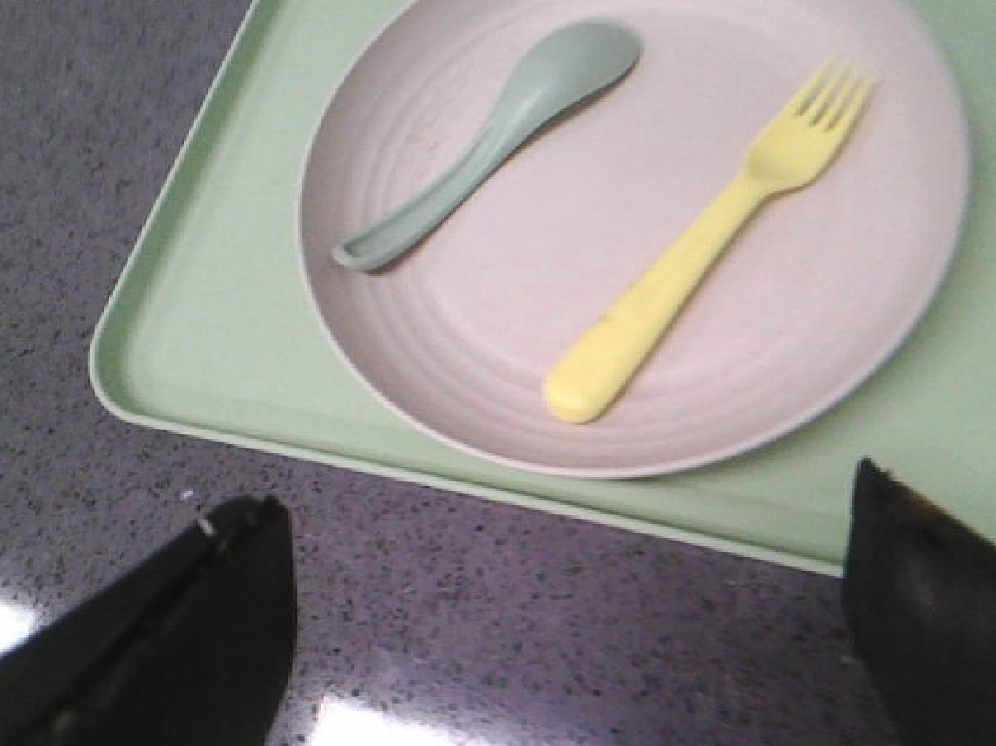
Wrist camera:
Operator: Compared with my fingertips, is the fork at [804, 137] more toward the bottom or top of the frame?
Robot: Top
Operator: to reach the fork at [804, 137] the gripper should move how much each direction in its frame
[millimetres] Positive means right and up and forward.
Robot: (+85, +25, +204)
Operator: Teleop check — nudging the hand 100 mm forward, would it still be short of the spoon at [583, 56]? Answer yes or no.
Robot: Yes
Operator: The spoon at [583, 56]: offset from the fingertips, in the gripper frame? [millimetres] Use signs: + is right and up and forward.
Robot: (+9, +50, +233)
